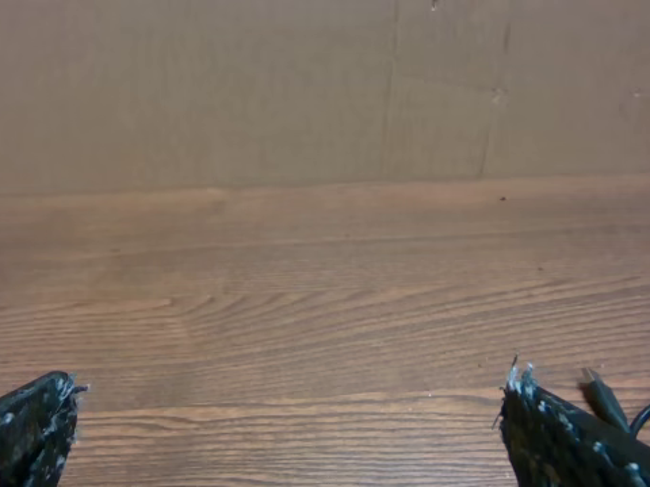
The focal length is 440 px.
What's the range from the camera to pixel <642, 361>? I need it in mm. -> 339 mm
What's the range from the camera to pixel <358, 25>? I need it in mm. -> 536 mm
What's the range from the camera to pixel <524, 302>? I need it in mm. -> 399 mm
What's the range from the camera to pixel <425, 169>? I need it in mm. -> 640 mm
What's the range from the camera to pixel <373, 280>? I need it in mm. -> 424 mm
What's the range from the camera to pixel <469, 284>? I need it in mm. -> 420 mm
Depth of pixel <474, 444> from the viewer? I need it in mm. -> 276 mm
